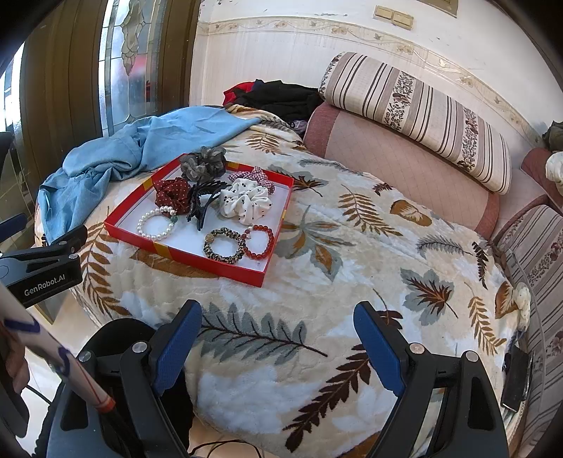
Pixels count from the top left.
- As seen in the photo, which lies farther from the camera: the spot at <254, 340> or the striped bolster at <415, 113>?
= striped bolster at <415, 113>
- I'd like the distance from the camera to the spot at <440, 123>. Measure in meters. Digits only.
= 0.45
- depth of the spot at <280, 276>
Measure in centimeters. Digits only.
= 29
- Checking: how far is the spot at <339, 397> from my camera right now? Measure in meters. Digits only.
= 0.19
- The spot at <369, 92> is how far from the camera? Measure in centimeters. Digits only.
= 51
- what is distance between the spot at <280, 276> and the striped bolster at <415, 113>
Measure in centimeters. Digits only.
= 64
